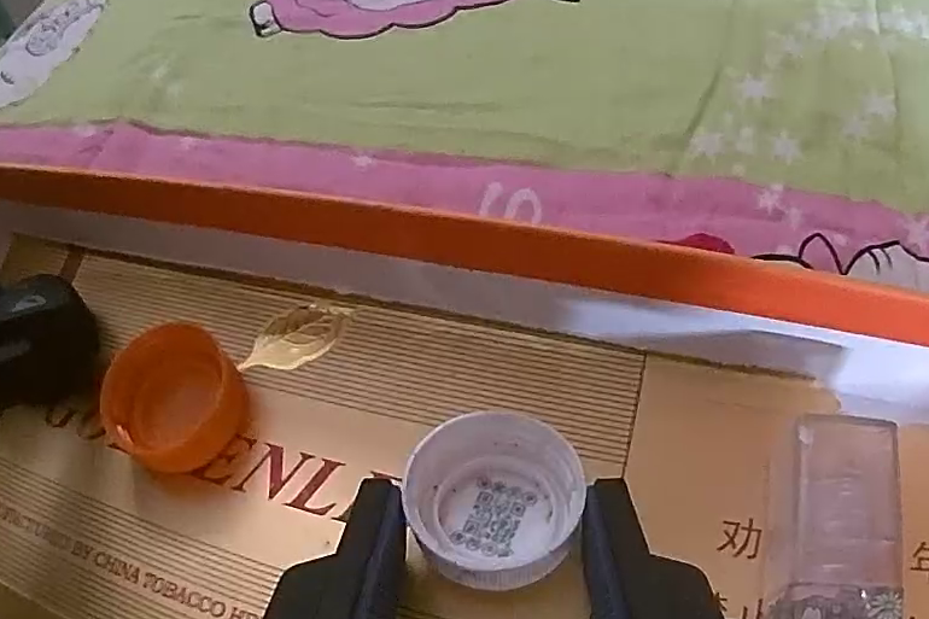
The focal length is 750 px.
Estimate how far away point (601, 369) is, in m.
0.144
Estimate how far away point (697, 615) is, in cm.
8.5
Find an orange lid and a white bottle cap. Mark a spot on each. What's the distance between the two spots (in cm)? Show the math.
Orange lid: pixel (174, 389), depth ~ 14.5 cm
White bottle cap: pixel (496, 486), depth ~ 12.7 cm
Gap across the image ~ 6.9 cm
Depth gap = 14.5 - 12.7 = 1.8 cm
Straight-line distance = sqrt(gap across the image**2 + depth gap**2) = sqrt(6.9**2 + 1.8**2) = 7.1 cm
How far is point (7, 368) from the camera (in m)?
0.144
